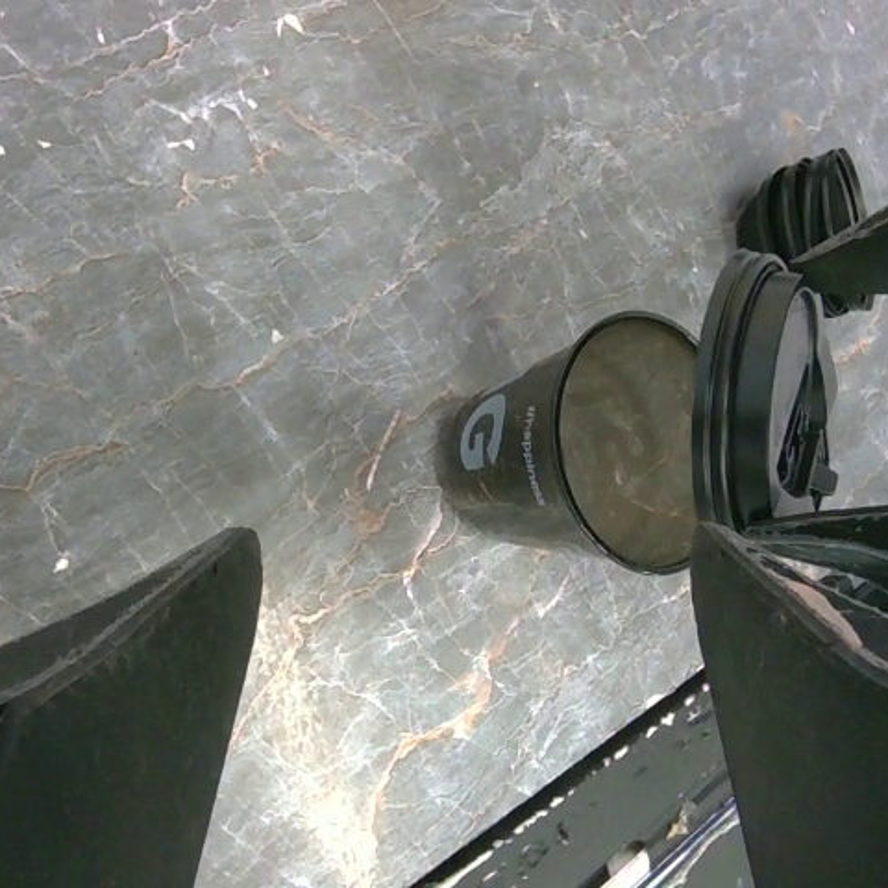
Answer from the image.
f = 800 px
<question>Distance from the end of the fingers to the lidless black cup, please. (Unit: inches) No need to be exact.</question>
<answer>4 in</answer>
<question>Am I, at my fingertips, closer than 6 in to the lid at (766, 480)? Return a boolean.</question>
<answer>True</answer>
